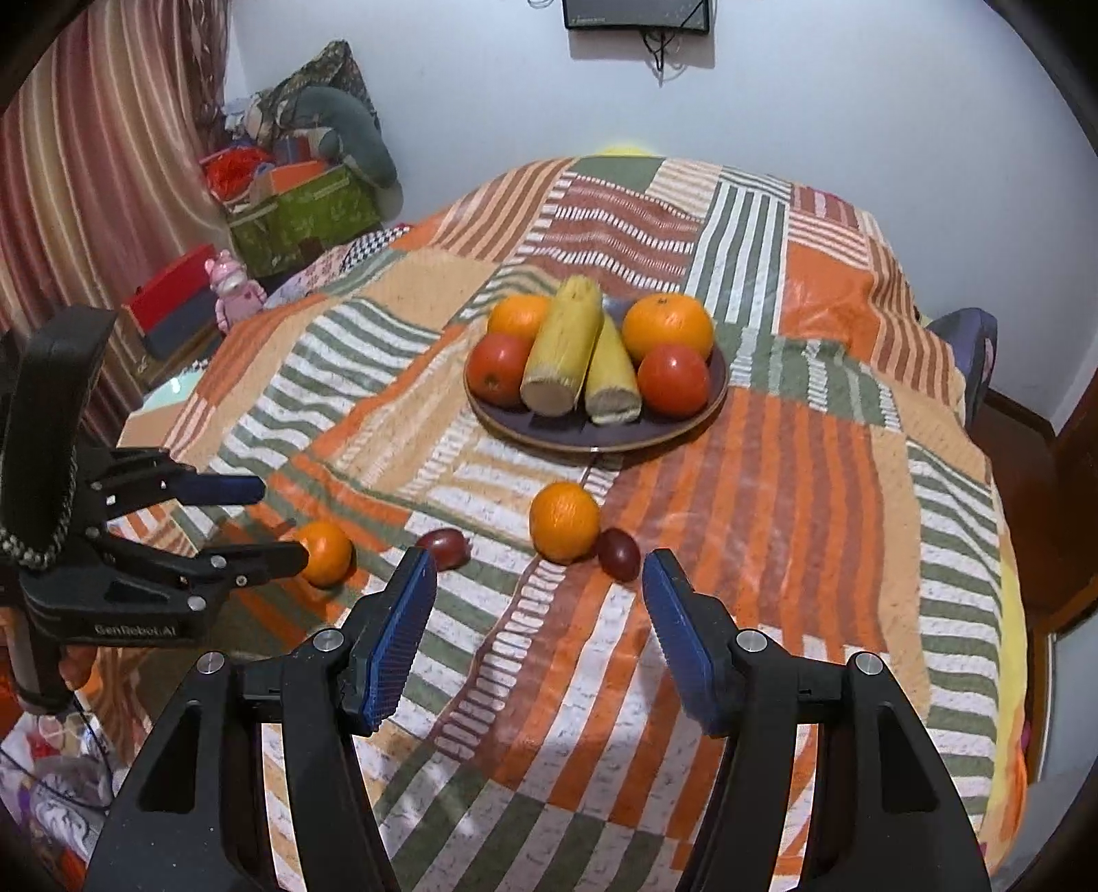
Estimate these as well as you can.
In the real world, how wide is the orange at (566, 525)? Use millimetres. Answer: 33 mm
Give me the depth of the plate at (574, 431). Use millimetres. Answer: 264 mm
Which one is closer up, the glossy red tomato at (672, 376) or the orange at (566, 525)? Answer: the orange
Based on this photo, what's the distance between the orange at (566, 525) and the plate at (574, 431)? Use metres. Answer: 0.087 m
